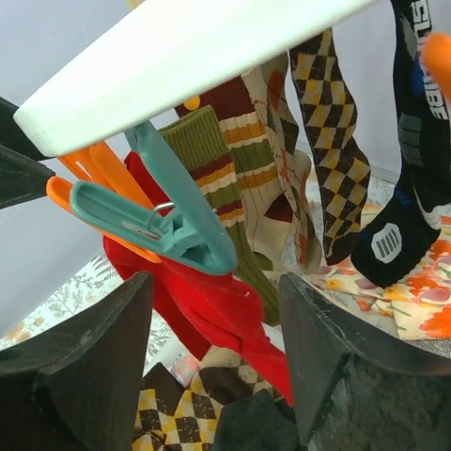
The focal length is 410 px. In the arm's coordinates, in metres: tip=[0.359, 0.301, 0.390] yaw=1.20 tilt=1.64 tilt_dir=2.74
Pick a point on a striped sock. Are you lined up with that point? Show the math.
Striped sock: at (193, 135)
Spot straight below the gripper: (215, 280)
Gap right in the image ≈ -0.002 m
Gap up in the image ≈ 0.059 m
Image right, in the arm's axes = (cos(yaw), sin(yaw)) = (cos(1.20), sin(1.20)) = (0.362, 0.932)
Image up, in the arm's axes = (-sin(yaw), cos(yaw)) = (-0.932, 0.362)
Move = gap right × image right + gap up × image up = -0.002 × (0.362, 0.932) + 0.059 × (-0.932, 0.362) = (-0.056, 0.019) m
New position = tip + move = (0.359, 0.301) + (-0.056, 0.019) = (0.303, 0.320) m
Length of the move = √((-0.056)² + 0.019²) = 0.059 m
Lined up (within 0.02 m)? 0.059 ≥ 0.02, so no
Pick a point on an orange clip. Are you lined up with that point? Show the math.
Orange clip: at (88, 160)
Spot straight below the gripper: (215, 280)
Gap right in the image ≈ -0.039 m
Gap up in the image ≈ 0.040 m
Image right, in the arm's axes = (cos(yaw), sin(yaw)) = (cos(1.20), sin(1.20)) = (0.362, 0.932)
Image up, in the arm's axes = (-sin(yaw), cos(yaw)) = (-0.932, 0.362)
Move = gap right × image right + gap up × image up = -0.039 × (0.362, 0.932) + 0.040 × (-0.932, 0.362) = (-0.051, -0.022) m
New position = tip + move = (0.359, 0.301) + (-0.051, -0.022) = (0.308, 0.279) m
Length of the move = √((-0.051)² + (-0.022)²) = 0.056 m
Lined up (within 0.02 m)? 0.056 ≥ 0.02, so no
